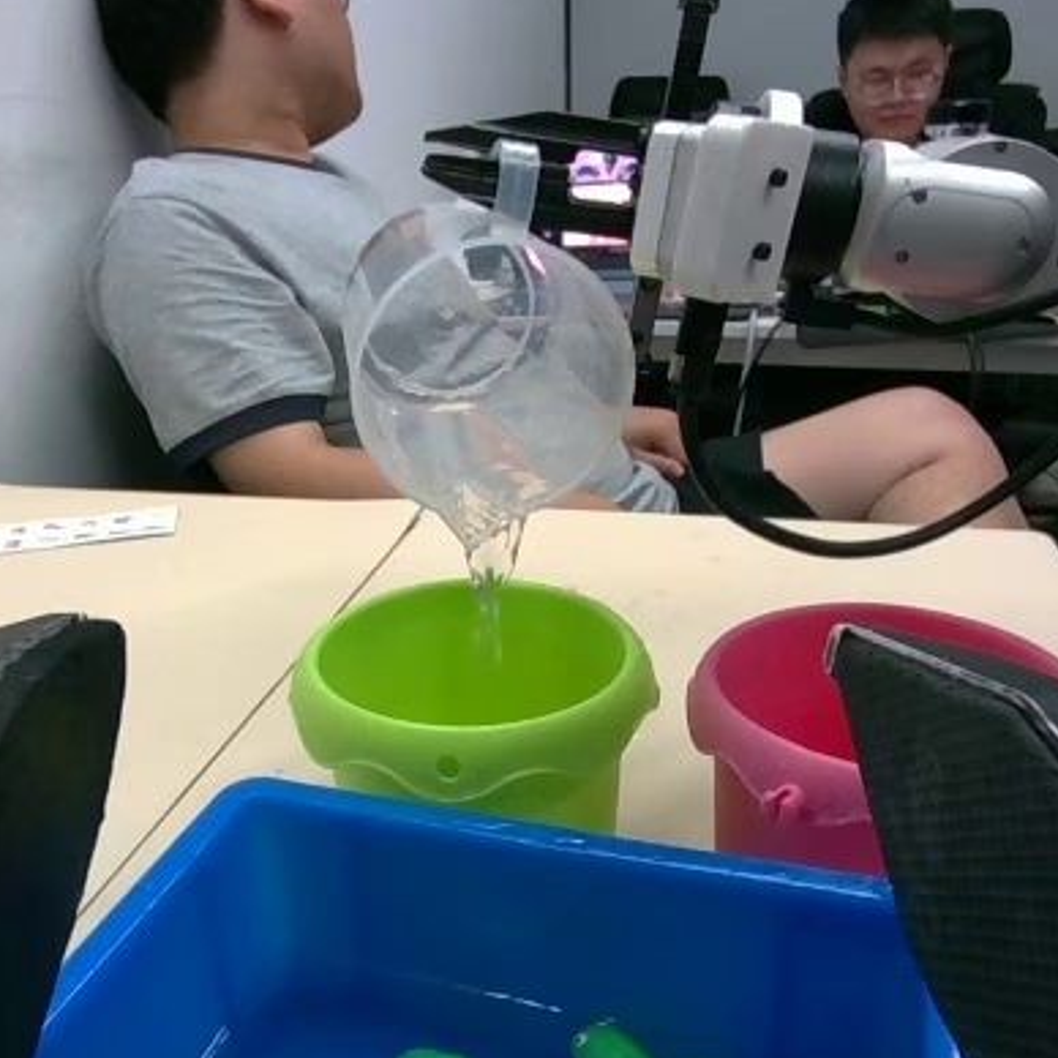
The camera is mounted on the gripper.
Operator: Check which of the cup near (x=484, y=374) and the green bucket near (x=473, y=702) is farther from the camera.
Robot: The green bucket
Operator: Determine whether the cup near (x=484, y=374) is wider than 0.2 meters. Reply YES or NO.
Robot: NO
